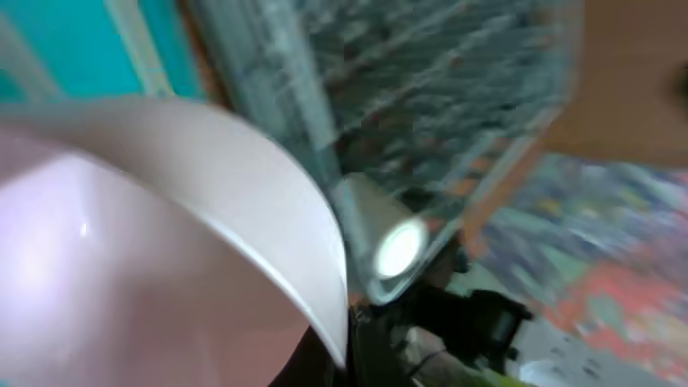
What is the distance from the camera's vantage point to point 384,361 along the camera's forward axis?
0.203ft

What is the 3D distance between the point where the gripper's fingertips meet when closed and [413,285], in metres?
0.41

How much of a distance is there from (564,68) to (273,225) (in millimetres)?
613

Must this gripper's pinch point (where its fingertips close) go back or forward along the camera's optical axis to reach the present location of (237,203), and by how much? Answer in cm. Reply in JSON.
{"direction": "back", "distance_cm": 3.0}

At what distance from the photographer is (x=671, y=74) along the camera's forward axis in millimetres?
595

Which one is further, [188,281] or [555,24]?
[555,24]

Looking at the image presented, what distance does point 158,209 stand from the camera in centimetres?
12.0

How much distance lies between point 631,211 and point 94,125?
928mm

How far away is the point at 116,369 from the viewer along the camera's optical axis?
0.12 m

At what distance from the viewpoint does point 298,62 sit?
19.7 centimetres

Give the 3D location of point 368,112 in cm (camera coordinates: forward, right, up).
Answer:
(37.5, 2.5, 8.8)

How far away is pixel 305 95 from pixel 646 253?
878mm

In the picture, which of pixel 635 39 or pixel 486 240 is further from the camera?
pixel 486 240

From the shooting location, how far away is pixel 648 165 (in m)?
0.67

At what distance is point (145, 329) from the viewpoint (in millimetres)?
126

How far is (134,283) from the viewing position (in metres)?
0.13

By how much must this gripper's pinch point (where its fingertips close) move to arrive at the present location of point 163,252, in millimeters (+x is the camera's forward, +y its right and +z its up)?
(32, -65, 13)

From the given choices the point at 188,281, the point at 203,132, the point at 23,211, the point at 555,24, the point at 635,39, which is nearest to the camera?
the point at 203,132

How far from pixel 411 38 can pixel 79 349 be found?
39.8 cm

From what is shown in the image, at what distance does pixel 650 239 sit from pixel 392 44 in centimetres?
72.9

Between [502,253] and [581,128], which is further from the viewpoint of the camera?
[502,253]

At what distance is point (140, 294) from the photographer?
128 millimetres

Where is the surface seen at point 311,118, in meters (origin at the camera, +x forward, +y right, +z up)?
(0.214, -0.021, 0.046)

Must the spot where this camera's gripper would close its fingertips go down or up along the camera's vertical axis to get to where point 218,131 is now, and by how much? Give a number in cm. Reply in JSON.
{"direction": "up", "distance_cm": 4.8}

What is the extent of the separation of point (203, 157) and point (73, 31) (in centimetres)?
20.5

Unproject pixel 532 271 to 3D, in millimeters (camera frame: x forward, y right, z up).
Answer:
(958, 518, -212)

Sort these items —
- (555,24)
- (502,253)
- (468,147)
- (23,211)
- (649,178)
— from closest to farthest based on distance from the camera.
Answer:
(23,211), (468,147), (555,24), (649,178), (502,253)
